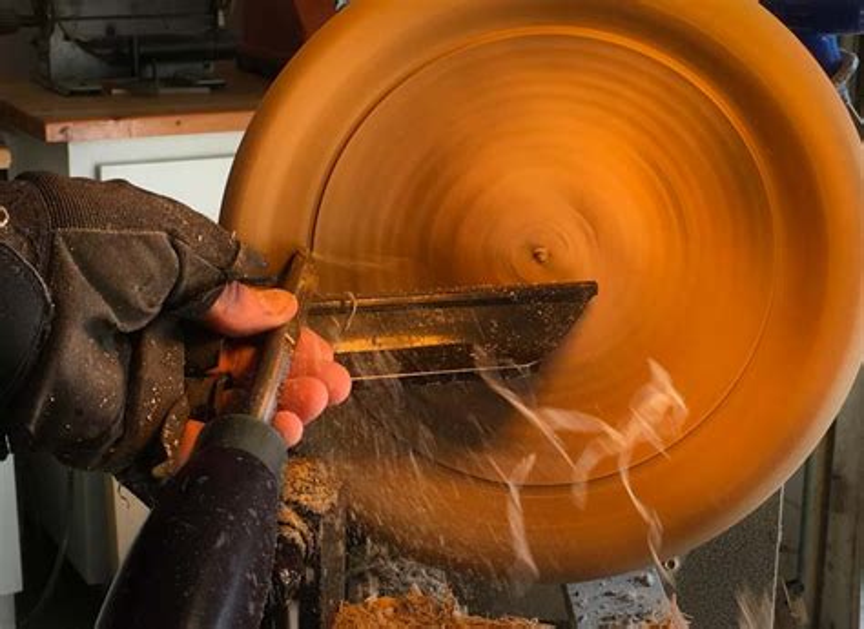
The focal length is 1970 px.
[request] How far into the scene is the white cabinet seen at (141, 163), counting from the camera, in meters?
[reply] 2.419 meters
